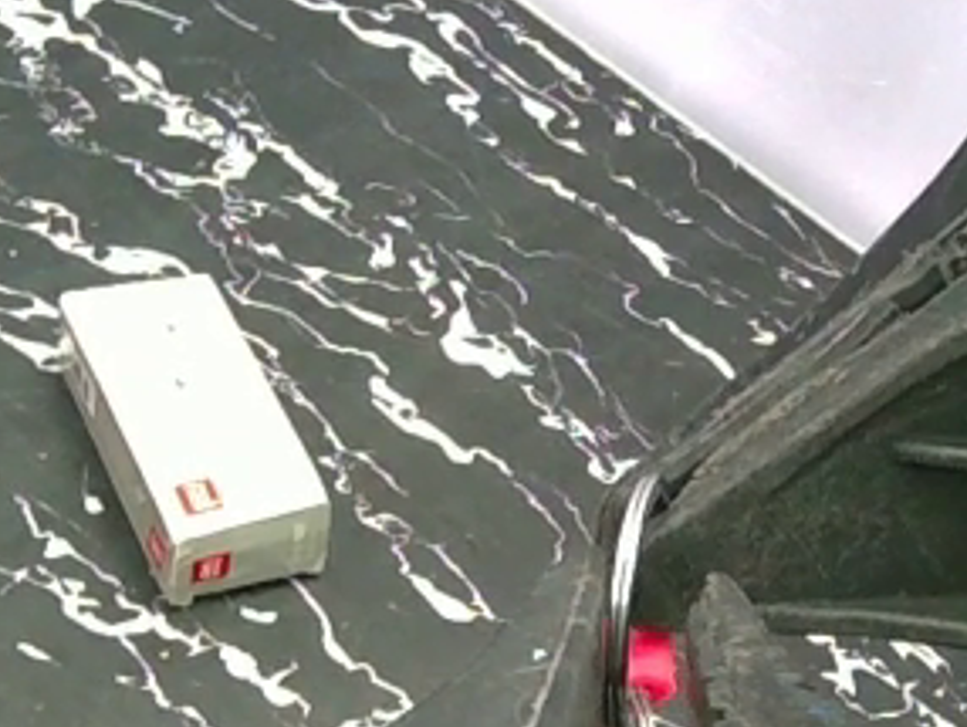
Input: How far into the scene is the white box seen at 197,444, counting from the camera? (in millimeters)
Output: Somewhere near 431 millimeters.
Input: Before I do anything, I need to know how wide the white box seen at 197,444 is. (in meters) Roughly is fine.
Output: Approximately 0.06 meters.
